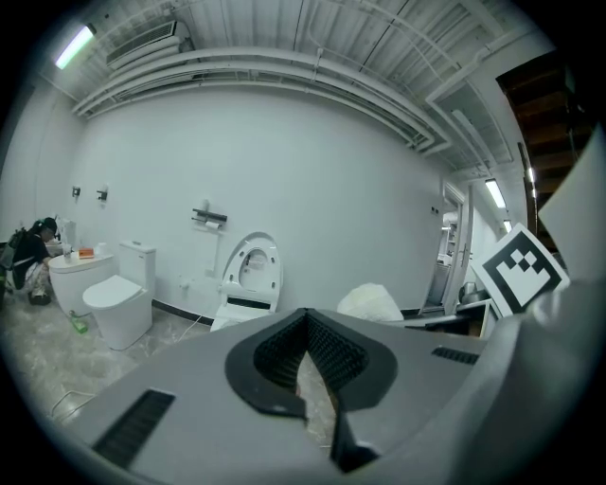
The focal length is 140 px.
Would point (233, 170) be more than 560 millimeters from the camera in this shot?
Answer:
Yes
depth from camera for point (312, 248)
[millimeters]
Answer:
1284 millimeters
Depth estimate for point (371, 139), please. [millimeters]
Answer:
1347 millimeters
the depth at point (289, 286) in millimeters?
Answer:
1262 millimeters
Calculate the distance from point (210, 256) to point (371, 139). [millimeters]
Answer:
2076 millimeters
